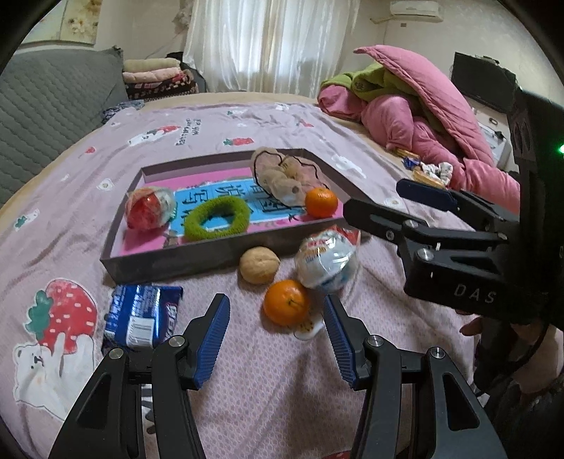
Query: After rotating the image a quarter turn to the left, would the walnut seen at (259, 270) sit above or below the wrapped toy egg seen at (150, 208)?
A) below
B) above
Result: B) above
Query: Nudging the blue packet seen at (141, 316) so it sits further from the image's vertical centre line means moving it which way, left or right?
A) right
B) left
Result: B) left
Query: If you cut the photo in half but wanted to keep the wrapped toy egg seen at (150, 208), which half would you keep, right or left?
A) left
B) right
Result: A) left
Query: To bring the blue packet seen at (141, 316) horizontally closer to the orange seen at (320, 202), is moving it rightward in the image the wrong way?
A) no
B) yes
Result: A) no
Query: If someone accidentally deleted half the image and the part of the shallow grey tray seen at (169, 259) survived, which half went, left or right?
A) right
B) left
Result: A) right
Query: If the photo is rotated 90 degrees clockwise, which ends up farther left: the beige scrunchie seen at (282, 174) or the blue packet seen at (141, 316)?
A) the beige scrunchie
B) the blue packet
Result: B) the blue packet
